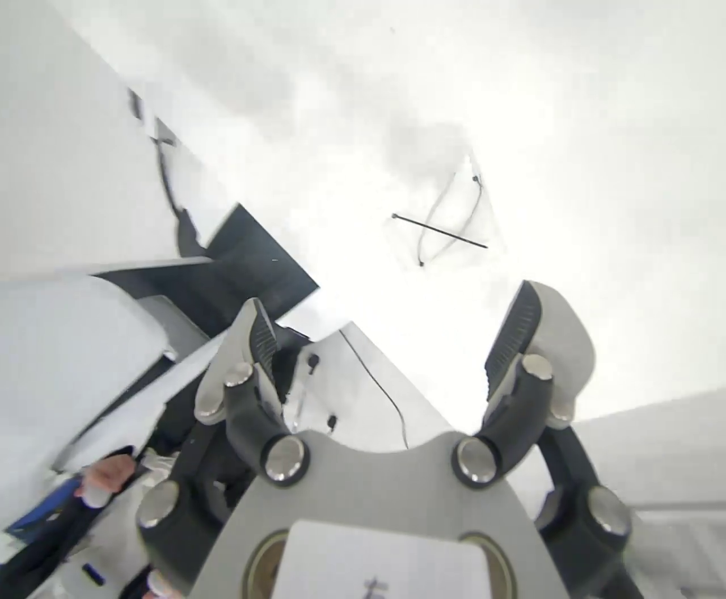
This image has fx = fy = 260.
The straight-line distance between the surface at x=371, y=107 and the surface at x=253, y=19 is 126 mm.
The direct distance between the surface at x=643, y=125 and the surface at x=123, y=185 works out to 1835 mm.
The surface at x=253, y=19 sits 220 mm from the camera.
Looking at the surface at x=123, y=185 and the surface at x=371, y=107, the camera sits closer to the surface at x=371, y=107.
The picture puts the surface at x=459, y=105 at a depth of 207 mm.
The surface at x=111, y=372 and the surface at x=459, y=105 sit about 462 mm from each other.
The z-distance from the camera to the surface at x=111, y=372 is 293 mm.
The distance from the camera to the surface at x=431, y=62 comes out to 200 mm.
